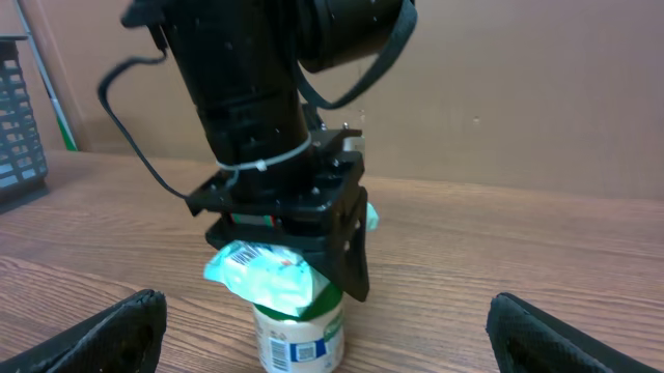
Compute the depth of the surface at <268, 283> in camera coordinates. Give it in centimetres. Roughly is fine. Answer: 19 cm
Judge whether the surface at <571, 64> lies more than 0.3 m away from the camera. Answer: yes
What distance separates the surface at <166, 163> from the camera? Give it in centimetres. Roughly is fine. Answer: 79 cm
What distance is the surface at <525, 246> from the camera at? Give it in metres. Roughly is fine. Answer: 0.42 m
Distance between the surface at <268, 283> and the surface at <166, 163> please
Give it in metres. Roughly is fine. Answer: 0.69 m
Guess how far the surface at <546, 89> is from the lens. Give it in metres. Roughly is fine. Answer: 0.50 m
